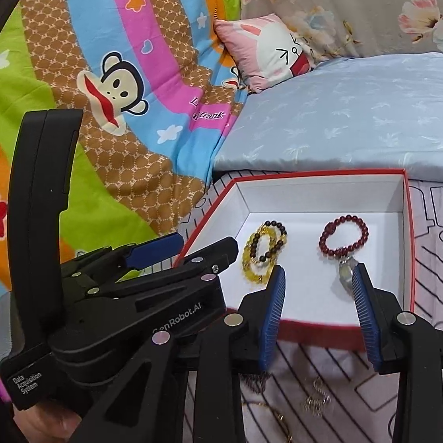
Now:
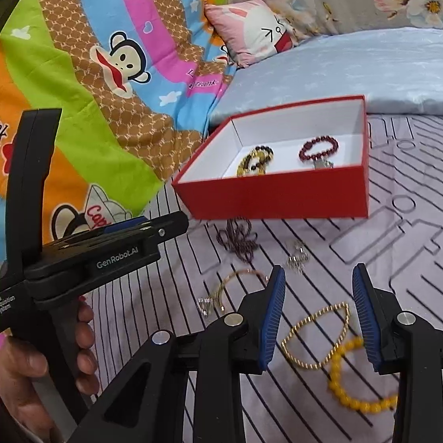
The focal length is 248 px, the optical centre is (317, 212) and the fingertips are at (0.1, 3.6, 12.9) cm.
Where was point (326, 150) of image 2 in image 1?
[353, 243]
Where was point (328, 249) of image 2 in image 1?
[354, 393]
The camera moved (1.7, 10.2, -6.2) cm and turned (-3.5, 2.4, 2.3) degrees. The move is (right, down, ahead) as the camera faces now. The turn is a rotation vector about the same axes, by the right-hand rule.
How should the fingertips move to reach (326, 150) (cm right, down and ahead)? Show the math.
Match in image 1: (353, 243)
Lens distortion: small
With the camera's turn undone = (353, 243) rotated by (3.5, -2.4, -2.3) degrees = (343, 226)
Disparity in y = 226 − 150 = 76 px
Pixels from centre = 226 − 212 = 14 px
Depth = (focal length × move down − pixels from centre × move ahead) / disparity = (248 × 10.2 − 14 × (-6.2)) / 76 = (2529.6 − (-86.8)) / 76 = 2616.4 / 76 = 34.4 cm
Right of the camera ≈ 1.2 cm
Down from the camera ≈ -8.8 cm
From the fingertips = (right, down, depth) − fingertips = (1.2, -8.8, 34.4) − (0.1, 3.6, 12.9) = (1.1, -12.4, 21.5) cm
Is that point where the fingertips would close? no
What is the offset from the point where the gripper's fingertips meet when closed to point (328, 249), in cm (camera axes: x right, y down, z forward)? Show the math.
Match in image 1: (354, 393)
Lens distortion: too large to triangulate
Estimated depth ≈ 23.6 cm
Right of the camera = (x − centre x) × depth / focal length = (328 − 317) × 23.6 / 248 = 1.0 cm
Down from the camera = (y − centre y) × depth / focal length = (249 − 212) × 23.6 / 248 = 3.5 cm
From the fingertips = (right, down, depth) − fingertips = (1.0, 3.5, 23.6) − (0.1, 3.6, 12.9) = (0.9, -0.1, 10.7) cm
Is that point where the fingertips would close? no
